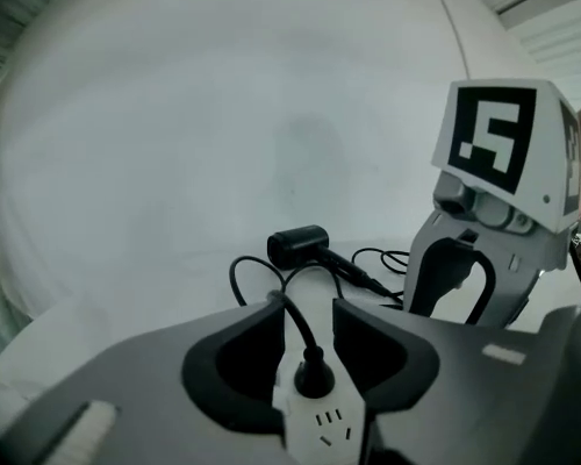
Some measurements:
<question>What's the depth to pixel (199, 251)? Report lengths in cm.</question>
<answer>Around 48.0 cm.</answer>
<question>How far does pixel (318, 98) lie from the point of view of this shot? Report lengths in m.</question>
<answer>Somewhere near 0.390 m.</answer>
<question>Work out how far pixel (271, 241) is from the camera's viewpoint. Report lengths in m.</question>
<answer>The depth is 0.352 m.</answer>
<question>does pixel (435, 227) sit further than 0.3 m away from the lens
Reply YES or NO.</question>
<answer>NO.</answer>
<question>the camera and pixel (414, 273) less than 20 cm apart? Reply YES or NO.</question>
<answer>YES.</answer>
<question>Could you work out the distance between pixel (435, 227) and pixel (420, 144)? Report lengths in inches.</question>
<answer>My estimate is 19.6 in.</answer>
